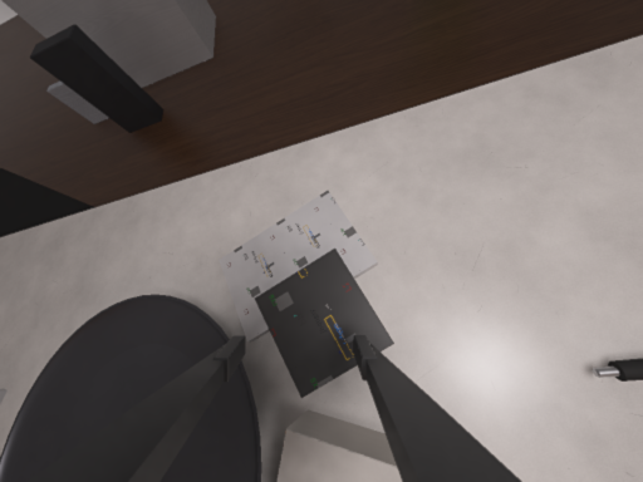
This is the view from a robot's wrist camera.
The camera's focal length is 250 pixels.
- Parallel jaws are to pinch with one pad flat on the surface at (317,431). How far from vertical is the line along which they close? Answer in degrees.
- 90°
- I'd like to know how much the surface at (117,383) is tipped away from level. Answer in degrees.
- 0°
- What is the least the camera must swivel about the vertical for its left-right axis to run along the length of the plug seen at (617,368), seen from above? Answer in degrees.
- 7°
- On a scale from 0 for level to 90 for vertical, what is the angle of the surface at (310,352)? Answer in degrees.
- 9°
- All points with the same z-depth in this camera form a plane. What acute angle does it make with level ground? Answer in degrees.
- 26°
